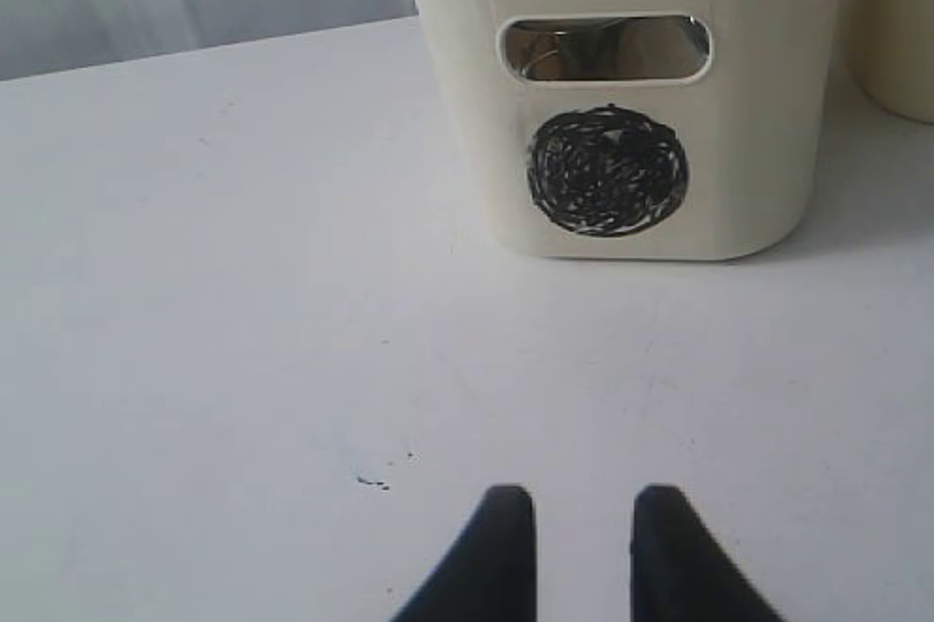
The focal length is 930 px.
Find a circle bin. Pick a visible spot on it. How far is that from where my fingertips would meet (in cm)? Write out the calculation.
Where the fingertips would meet: pixel (583, 552), depth ≈ 12.0 cm
Circle bin: pixel (676, 153), depth ≈ 37.7 cm
Ahead = object depth − fingertip depth = 37.7 − 12.0 = 25.7 cm
Right of the fingertips ≈ 4.1 cm
Down from the fingertips ≈ -9.3 cm
Straight-line distance = √(ahead² + right² + down²) = √(25.7² + 4.1² + (-9.3)²) = 27.6 cm
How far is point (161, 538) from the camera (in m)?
0.322
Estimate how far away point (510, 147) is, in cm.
38.7
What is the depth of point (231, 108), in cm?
61.0
